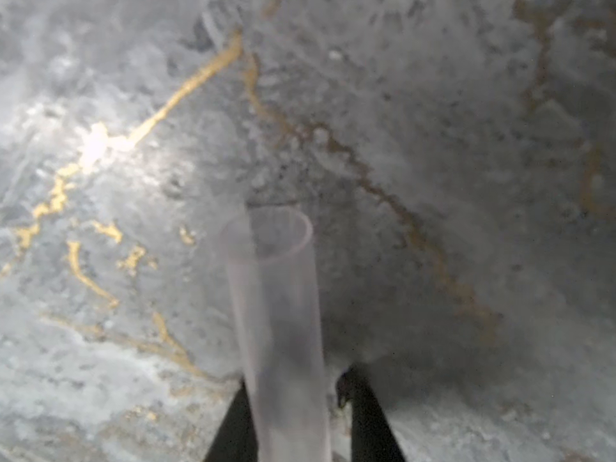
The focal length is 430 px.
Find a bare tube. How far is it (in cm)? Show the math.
Pixel: (277, 402)
Opposite edges: (247, 389), (325, 381)
Apparent size = sqrt((325 - 247)^2 + (389 - 381)^2) = 78 px
True size ≈ 1.5 cm
Distance = focal length * true size / apparent size = 430 * 1.5 / 78 = 8.3 cm
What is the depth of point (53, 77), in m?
0.07
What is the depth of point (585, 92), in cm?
6.5
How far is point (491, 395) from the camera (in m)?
0.09
